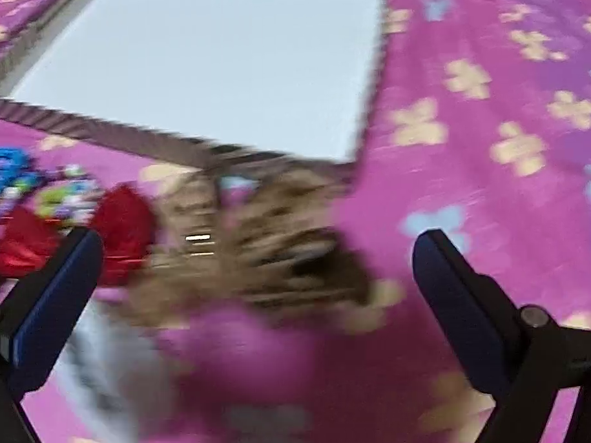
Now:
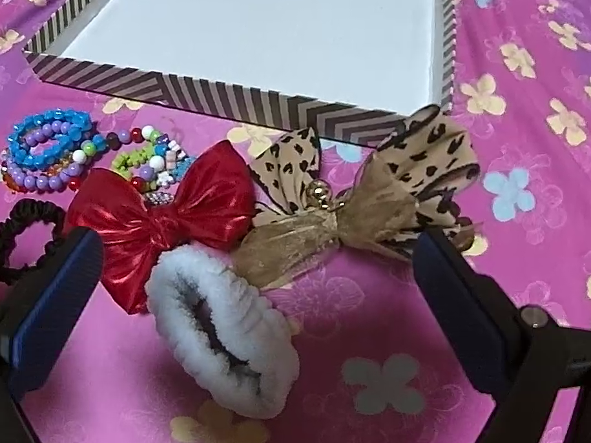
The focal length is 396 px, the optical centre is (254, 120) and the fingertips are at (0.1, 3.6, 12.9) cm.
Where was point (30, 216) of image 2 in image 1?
out of view
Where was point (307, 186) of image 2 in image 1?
[194, 232]
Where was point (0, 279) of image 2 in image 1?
out of view
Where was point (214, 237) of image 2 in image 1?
[111, 276]
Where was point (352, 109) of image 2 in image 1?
[247, 150]
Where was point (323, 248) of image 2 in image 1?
[206, 295]
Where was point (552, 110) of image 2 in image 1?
[502, 134]
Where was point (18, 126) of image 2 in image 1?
out of view
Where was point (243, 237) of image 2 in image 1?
[136, 278]
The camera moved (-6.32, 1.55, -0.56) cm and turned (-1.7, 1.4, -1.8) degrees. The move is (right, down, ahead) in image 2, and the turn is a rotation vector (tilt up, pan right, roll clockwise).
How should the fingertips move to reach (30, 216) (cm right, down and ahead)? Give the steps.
Same point in image 1: out of view, so can't triangulate
Estimated depth ≈ 22.5 cm
Right of the camera ≈ -14.8 cm
Down from the camera ≈ 6.4 cm
From the fingertips = (right, down, depth) - fingertips = (-14.8, 6.4, 22.5) - (0.1, 3.6, 12.9) = (-14.9, 2.8, 9.6) cm
Between the fingers? no
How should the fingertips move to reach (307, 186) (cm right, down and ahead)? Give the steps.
Same point in image 1: (194, 232)
Lens distortion: small
Corrected for the turn = (194, 232) rotated by (1.7, -1.4, 1.8) degrees = (181, 218)
Disparity in x = 181 - 307 = -126 px
Pixels from centre = 181 - 254 = -73 px
Depth = (focal length · move right - pixels from centre · move ahead) / disparity = (396 · (-6.32) - (-73) · (-0.56)) / (-126) = (-2502.72 - 40.88) / (-126) = -2543.6 / (-126) = 20.2 cm
Right of the camera = (x - centre x) · depth / focal length = (307 - 254) · 20.2 / 396 = 2.7 cm
Down from the camera = (y - centre y) · depth / focal length = (186 - 120) · 20.2 / 396 = 3.4 cm
From the fingertips = (right, down, depth) - fingertips = (2.7, 3.4, 20.2) - (0.1, 3.6, 12.9) = (2.6, -0.2, 7.3) cm
Between the fingers? no
